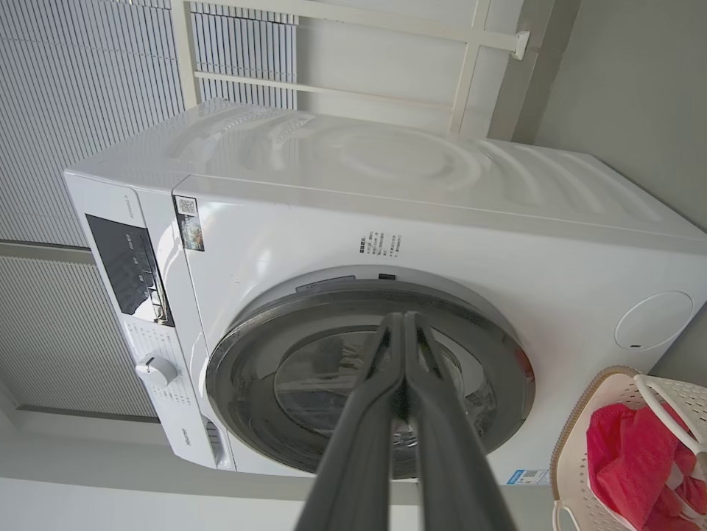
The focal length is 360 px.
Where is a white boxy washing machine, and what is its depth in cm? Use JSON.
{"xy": [283, 223], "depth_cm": 41.9}
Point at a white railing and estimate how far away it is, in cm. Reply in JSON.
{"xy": [473, 35], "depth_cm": 105.8}
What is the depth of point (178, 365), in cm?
56.1
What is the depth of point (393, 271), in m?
0.450
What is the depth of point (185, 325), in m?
0.512
